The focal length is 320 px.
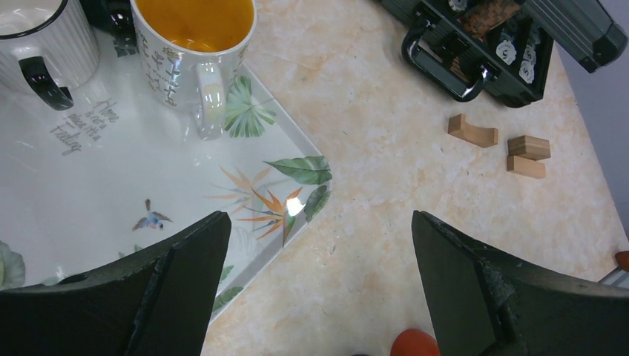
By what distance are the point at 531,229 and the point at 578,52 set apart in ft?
0.876

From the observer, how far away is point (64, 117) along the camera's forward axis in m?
0.288

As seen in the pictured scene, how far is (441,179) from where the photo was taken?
1.499ft

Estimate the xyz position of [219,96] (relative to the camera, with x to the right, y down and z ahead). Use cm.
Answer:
(-7.5, -6.2, 24.1)

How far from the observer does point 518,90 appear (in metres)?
0.479

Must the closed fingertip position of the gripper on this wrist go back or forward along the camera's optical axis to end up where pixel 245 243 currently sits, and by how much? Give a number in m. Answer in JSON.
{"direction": "forward", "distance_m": 0.186}

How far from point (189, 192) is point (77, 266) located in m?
0.111

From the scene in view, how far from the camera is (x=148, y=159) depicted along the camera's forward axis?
31.0 cm

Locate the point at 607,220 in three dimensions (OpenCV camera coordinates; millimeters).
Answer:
(543, 80, 599)

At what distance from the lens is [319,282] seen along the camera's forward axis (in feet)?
1.192

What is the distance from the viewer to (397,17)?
1.511 feet

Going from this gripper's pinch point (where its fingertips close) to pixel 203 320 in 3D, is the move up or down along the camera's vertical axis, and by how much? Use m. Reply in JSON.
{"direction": "down", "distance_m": 0.033}

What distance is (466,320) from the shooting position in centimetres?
9.4

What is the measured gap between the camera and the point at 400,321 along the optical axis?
0.395m

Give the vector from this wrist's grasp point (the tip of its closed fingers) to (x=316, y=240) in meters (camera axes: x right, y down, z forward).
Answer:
(-0.004, 0.053, 0.221)

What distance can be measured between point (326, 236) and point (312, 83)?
0.621 feet

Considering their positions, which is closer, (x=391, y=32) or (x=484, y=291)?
(x=484, y=291)

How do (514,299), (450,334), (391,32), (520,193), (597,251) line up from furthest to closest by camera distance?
(597,251) → (520,193) → (391,32) → (450,334) → (514,299)

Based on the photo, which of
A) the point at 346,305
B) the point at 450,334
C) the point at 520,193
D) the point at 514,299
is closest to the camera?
the point at 514,299

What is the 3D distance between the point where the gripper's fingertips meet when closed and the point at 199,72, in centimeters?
15.7

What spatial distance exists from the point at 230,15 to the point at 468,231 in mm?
409

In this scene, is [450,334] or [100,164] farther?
[100,164]

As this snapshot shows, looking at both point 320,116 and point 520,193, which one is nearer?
point 320,116

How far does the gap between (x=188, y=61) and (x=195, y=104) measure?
0.257ft

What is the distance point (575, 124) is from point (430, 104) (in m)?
0.354

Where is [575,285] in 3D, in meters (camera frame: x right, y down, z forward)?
(0.053, 0.023, 0.066)

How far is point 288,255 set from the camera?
13.98 inches
